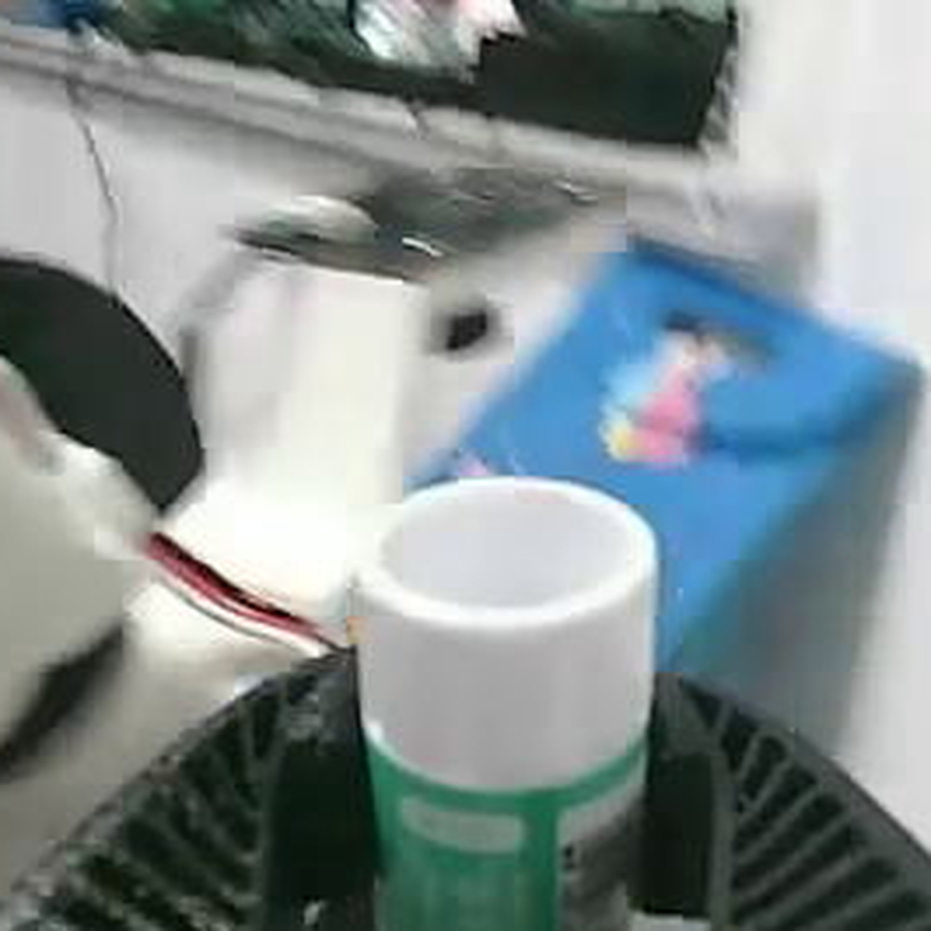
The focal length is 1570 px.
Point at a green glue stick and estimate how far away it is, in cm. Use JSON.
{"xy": [498, 922], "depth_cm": 11.5}
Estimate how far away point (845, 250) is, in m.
0.717
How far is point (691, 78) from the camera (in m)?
0.940
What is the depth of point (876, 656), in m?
0.662
